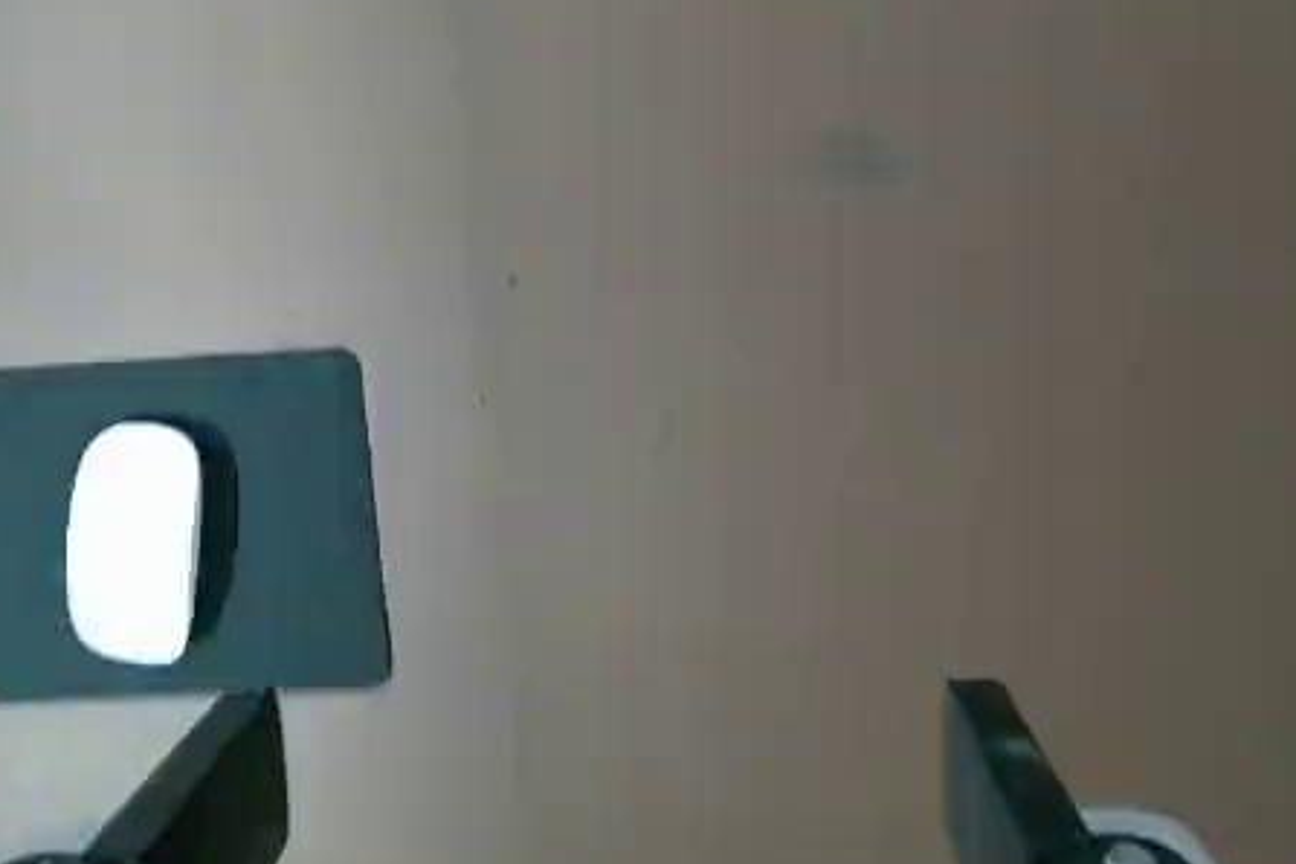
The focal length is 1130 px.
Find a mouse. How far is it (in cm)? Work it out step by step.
Position in the image: (137, 497)
Endpoints: (125, 661), (141, 421)
Apparent span = sqrt((141 - 125)^2 + (661 - 421)^2) = 241 px
True span ≈ 11.1 cm
Depth = focal length * true span / apparent span = 1130 * 11.1 / 241 = 52.0 cm
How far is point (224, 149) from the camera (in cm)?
51.6
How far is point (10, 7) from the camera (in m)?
0.516
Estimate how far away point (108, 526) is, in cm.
50.9
